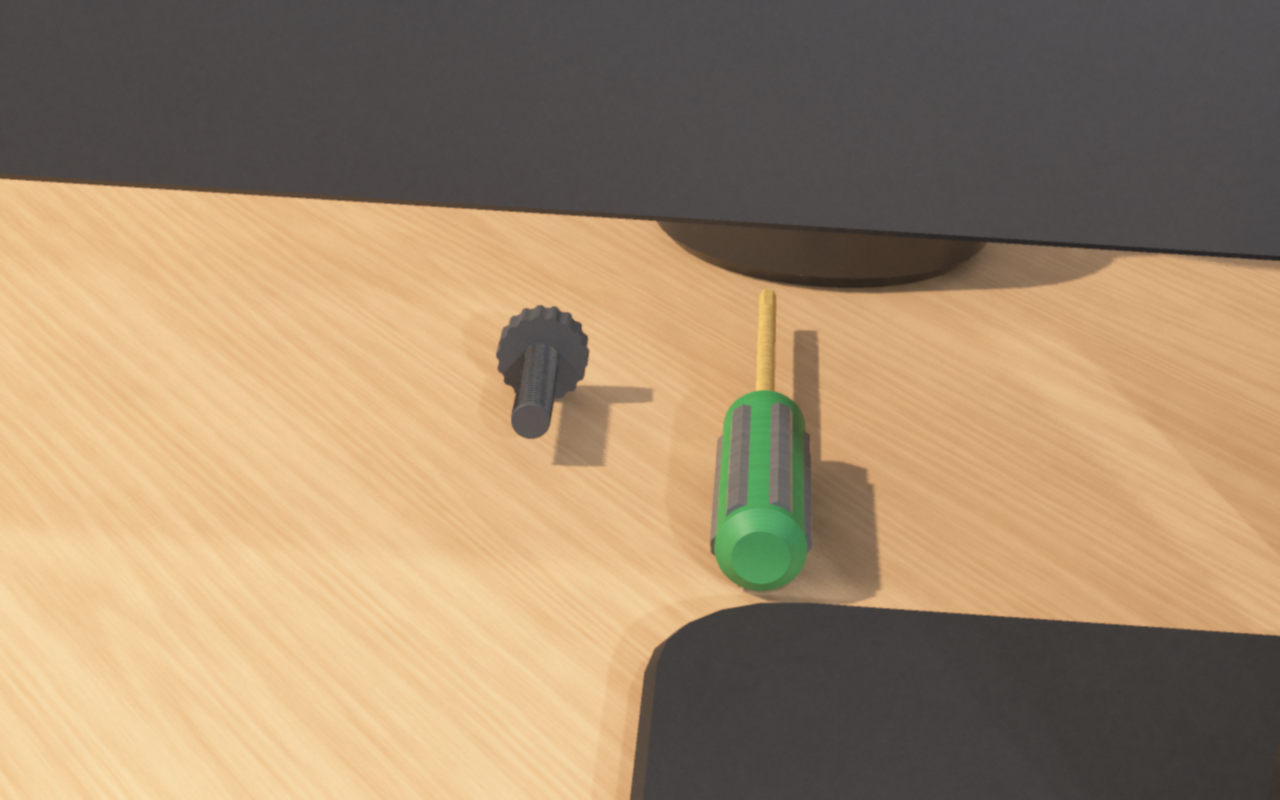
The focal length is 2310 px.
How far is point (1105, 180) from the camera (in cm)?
26.7
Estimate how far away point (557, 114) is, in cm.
26.7
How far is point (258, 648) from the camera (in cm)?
38.6
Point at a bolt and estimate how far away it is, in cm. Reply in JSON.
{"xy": [540, 364], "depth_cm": 47.0}
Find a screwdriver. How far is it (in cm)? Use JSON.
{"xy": [762, 478], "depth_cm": 41.6}
